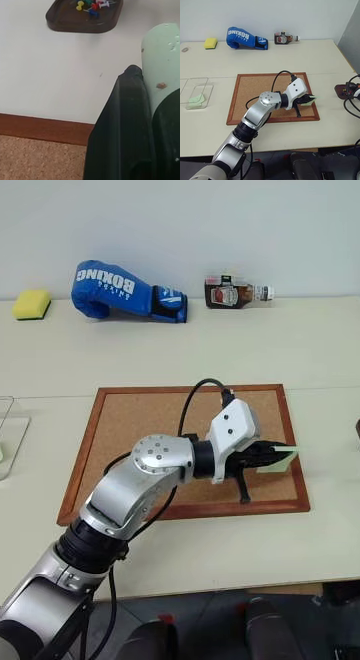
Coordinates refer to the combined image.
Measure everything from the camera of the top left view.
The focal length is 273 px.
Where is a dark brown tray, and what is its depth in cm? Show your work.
Position in the image: (58, 18)
Edges: (47, 10), (121, 10)
Apparent span = 121 - 47 = 74 px
Real span ~ 9.5 cm
Depth = focal length * real span / apparent span = 273 * 9.5 / 74 = 35.0 cm
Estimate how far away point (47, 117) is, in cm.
22.8
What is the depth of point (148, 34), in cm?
11.2
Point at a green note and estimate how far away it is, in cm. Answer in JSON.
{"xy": [170, 58], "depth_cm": 8.7}
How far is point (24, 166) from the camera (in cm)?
18.8
